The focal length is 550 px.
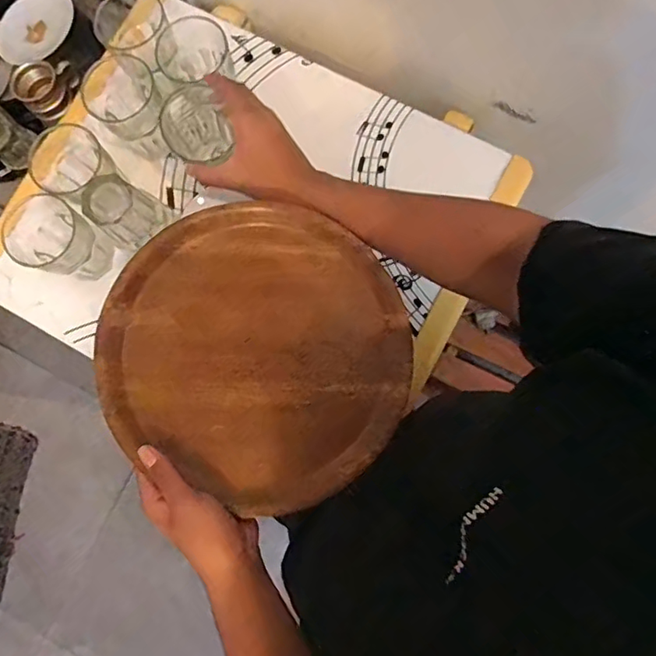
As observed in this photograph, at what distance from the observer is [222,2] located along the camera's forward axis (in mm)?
814

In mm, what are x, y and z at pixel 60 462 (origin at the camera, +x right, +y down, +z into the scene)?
(-722, 362, 1464)

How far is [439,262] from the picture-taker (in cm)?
51.3

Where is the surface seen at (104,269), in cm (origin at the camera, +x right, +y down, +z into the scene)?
(-29.8, -7.9, 71.9)

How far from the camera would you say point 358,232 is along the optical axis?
54.8 centimetres

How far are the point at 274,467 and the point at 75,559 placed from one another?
1217 mm

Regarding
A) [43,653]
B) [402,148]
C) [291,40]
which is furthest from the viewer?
[43,653]

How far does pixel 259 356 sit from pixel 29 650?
55.09 inches

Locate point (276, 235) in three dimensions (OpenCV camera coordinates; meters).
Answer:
(-0.051, -0.092, 0.541)

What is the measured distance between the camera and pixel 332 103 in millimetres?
761

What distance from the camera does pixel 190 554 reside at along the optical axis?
46.6 centimetres

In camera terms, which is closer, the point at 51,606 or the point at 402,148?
the point at 402,148

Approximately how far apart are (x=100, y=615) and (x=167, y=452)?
1.193 metres

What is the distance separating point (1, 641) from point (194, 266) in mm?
1452

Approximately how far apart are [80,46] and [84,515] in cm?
115.6

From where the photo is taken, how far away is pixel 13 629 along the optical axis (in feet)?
4.706

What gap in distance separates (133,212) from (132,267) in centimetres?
15.8

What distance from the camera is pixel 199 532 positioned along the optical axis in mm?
469

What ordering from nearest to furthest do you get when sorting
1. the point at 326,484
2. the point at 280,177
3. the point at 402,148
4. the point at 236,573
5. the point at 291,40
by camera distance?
the point at 236,573
the point at 326,484
the point at 280,177
the point at 402,148
the point at 291,40

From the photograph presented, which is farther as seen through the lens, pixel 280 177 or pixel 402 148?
pixel 402 148

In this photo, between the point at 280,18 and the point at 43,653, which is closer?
the point at 280,18

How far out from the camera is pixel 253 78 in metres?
0.762

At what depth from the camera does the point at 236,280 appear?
0.538 meters
